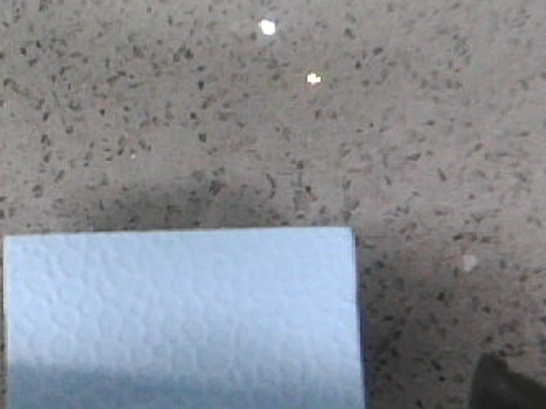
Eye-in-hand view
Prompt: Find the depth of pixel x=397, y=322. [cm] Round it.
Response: 20 centimetres

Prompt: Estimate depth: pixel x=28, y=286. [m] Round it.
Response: 0.13 metres

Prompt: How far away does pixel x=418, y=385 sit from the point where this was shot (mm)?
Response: 197 millimetres

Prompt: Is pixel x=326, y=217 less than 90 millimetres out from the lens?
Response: no

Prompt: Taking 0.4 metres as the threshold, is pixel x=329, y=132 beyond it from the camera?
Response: no

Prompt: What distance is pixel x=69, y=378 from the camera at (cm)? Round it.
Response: 13 centimetres

